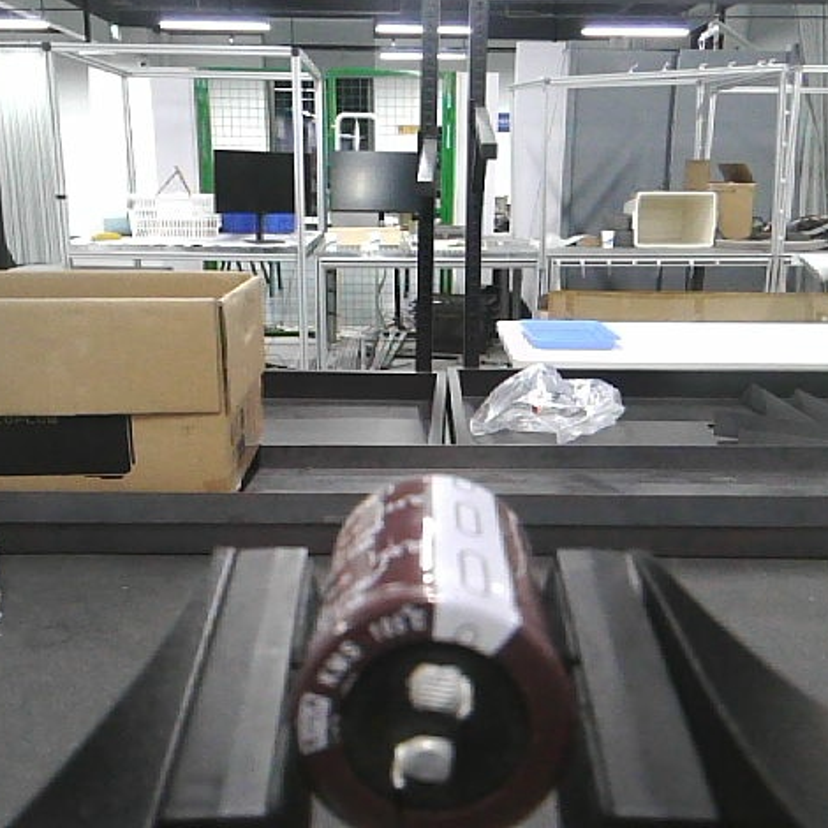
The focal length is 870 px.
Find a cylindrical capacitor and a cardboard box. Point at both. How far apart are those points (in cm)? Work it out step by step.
Cylindrical capacitor: at (434, 694), depth ≈ 8.7 cm
Cardboard box: at (59, 379), depth ≈ 95.4 cm
Offset across the image ≈ 40.2 cm
Depth offset = 95.4 − 8.7 = 86.7 cm
Total distance = √(offset across the image² + depth offset²) = √(40.2² + 86.7²) = 95.6 cm
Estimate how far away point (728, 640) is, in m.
0.093
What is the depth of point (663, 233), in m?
3.600
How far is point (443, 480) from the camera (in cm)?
11.7
